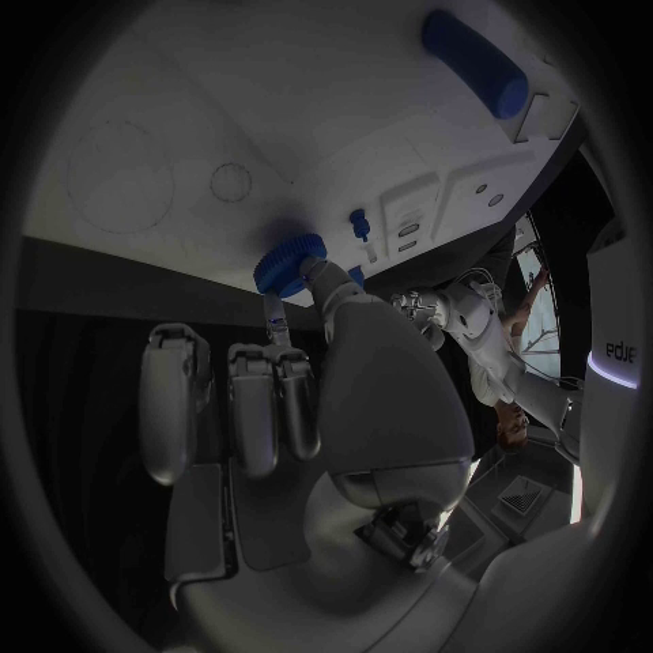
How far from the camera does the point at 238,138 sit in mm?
62

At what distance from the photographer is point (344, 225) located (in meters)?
0.157

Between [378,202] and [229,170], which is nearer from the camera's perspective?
[229,170]

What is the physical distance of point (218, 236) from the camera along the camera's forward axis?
0.375 feet

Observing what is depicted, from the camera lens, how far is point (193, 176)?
6.8 cm

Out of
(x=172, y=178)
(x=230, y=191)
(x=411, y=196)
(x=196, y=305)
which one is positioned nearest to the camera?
(x=172, y=178)

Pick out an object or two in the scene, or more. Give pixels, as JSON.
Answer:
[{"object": "gear", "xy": [289, 263]}, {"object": "board", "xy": [204, 97]}]

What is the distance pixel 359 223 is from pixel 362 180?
0.112 ft

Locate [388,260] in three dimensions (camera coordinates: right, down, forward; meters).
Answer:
(0.102, -0.079, 0.262)

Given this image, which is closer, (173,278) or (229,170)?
(229,170)

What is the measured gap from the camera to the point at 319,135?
7.0cm

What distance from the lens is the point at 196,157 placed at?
0.060 m

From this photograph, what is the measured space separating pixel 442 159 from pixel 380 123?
0.231 feet

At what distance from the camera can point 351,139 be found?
0.076m

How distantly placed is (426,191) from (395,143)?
0.059m

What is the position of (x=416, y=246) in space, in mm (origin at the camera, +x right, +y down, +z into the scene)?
(135, -89, 232)

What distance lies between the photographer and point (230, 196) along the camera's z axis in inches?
3.56

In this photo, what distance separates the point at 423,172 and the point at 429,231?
102mm
